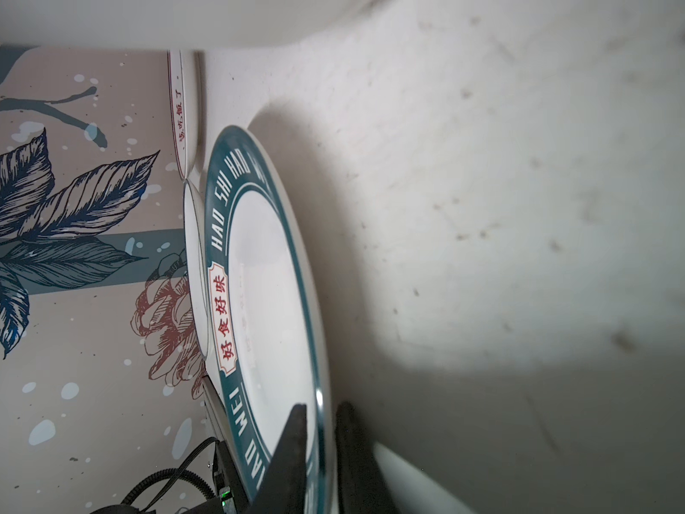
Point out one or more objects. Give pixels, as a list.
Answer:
- green-lettered plate [264, 285]

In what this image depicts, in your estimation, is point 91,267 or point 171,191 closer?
point 91,267

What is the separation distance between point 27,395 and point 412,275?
63.7 centimetres

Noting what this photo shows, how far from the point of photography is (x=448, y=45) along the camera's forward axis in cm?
5.0

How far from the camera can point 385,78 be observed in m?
0.062

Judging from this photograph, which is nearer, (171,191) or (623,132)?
(623,132)

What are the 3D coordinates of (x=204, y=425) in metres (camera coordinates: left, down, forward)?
(0.265, 0.303, 0.539)

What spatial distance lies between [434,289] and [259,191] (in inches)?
3.21

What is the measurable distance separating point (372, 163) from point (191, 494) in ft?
2.215

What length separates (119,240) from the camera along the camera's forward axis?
482 millimetres

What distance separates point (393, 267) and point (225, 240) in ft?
0.467

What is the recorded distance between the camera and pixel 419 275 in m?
0.063

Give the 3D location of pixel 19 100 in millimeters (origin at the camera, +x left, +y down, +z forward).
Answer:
(517, -234, 421)

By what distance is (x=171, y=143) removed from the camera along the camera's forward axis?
0.534 m

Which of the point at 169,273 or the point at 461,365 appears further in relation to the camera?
the point at 169,273

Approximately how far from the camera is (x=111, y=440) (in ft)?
1.518

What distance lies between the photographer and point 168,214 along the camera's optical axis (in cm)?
52.5

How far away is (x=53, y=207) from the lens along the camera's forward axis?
43.8cm
